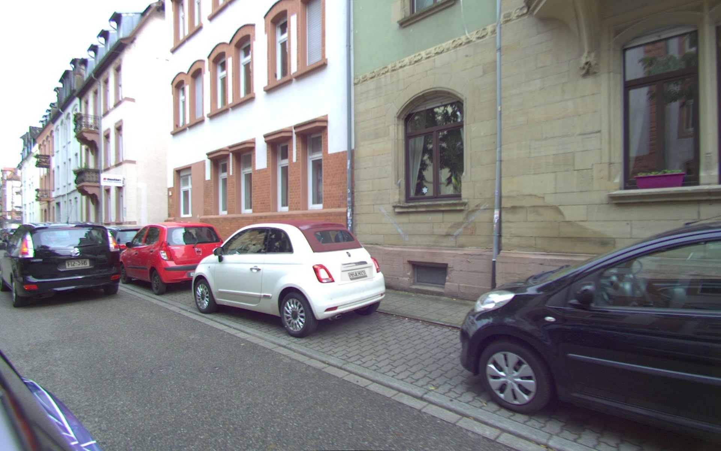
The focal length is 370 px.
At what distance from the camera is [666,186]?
4531 mm

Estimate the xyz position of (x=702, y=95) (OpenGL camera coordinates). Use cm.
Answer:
(420, 152, -454)

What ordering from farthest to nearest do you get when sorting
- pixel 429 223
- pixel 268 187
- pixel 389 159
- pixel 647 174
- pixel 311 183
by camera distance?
pixel 268 187
pixel 311 183
pixel 389 159
pixel 429 223
pixel 647 174

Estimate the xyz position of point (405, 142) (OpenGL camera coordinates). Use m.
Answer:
(1.06, 1.67, -7.85)

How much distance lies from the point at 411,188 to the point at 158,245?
5.38 meters

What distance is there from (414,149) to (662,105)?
168 inches

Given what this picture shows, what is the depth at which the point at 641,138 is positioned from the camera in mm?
5212

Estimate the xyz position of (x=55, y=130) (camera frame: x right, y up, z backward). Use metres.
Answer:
(-29.20, 8.83, -36.49)

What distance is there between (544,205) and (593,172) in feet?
2.47

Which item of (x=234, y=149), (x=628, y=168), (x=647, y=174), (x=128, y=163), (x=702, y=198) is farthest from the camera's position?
(x=128, y=163)

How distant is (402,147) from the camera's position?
7.73 meters

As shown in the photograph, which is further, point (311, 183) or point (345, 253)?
point (311, 183)

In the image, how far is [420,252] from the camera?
722 cm

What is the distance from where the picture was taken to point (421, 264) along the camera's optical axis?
23.9 ft

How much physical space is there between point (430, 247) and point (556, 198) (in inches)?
93.4

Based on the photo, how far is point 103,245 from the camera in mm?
8277

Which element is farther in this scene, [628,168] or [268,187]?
[268,187]

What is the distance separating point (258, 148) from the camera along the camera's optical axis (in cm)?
1129

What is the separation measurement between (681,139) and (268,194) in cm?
997

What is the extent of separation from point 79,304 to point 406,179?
270 inches

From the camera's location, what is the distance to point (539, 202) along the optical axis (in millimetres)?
5592

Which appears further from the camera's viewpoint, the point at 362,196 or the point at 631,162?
the point at 362,196

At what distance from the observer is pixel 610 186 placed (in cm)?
501
